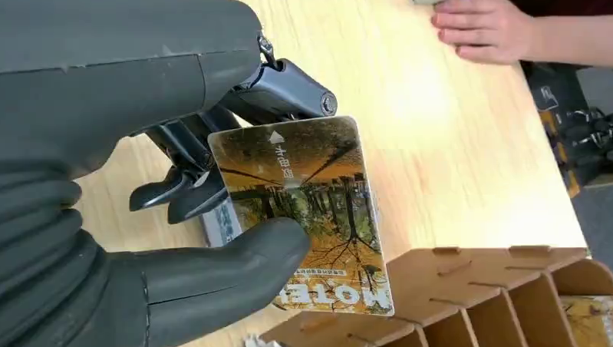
(1) If I'm looking through this camera, how far away is the surface at (x=512, y=26) (millimeters)? Return JSON.
Solution: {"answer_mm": 425}
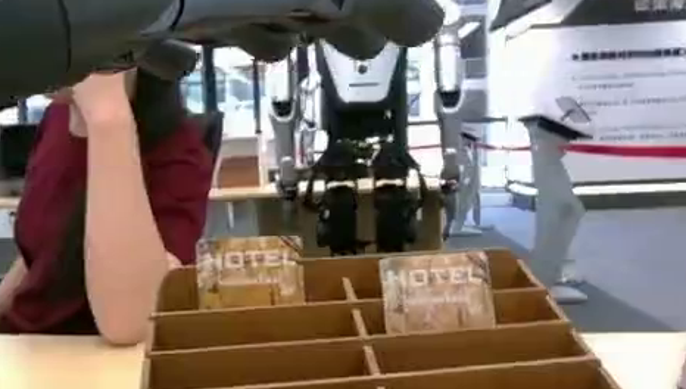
(2) If I'm looking through this camera, how far away is the surface at (x=411, y=363) (millimeters)? Return JSON.
Solution: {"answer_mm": 301}
